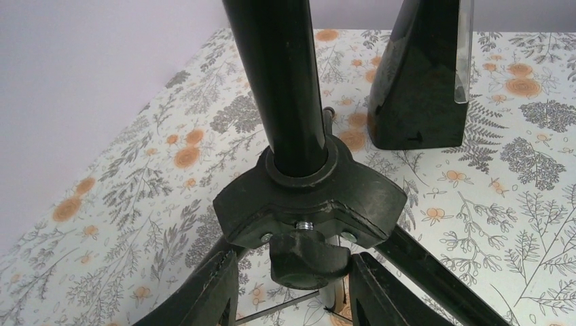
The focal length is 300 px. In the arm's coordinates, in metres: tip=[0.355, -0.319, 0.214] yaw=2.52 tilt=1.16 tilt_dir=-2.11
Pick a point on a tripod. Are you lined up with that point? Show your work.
Tripod: at (308, 197)
Going straight down, the gripper lands at: (294, 268)
Gap right in the image ≈ 0.007 m
Gap up in the image ≈ 0.019 m
Image right, in the arm's axes = (cos(yaw), sin(yaw)) = (cos(2.52), sin(2.52)) = (-0.813, 0.582)
Image up, in the arm's axes = (-sin(yaw), cos(yaw)) = (-0.582, -0.813)
Move = gap right × image right + gap up × image up = 0.007 × (-0.813, 0.582) + 0.019 × (-0.582, -0.813) = (-0.017, -0.011) m
Target = tip + move = (0.355, -0.319) + (-0.017, -0.011) = (0.338, -0.330) m
Distance to move = √((-0.017)² + (-0.011)²) = 0.02025 m
Lined up (within 0.02 m)? 0.02025 ≥ 0.02, so no
